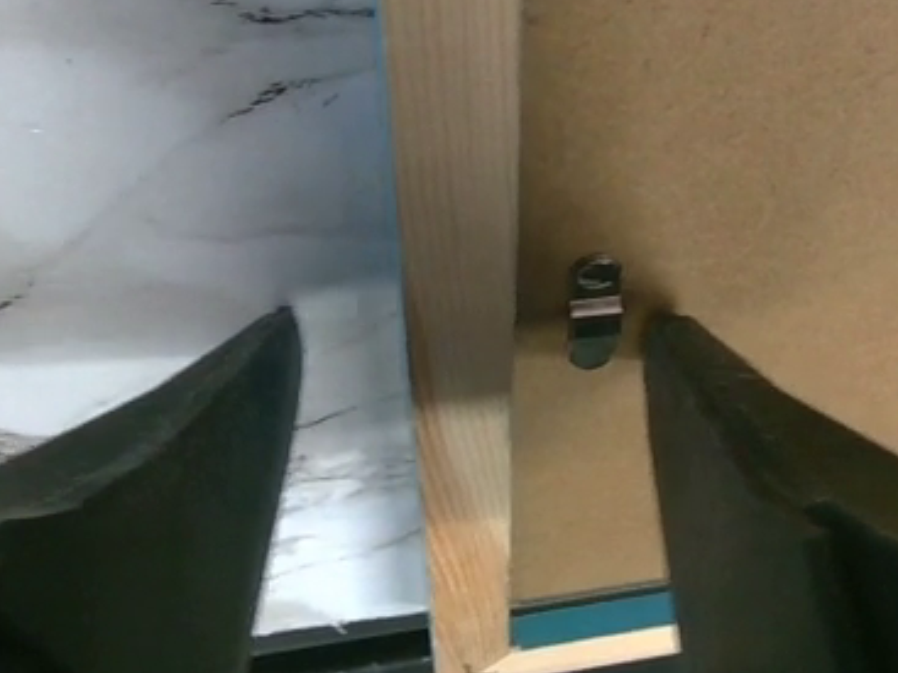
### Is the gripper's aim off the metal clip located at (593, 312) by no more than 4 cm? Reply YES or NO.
YES.

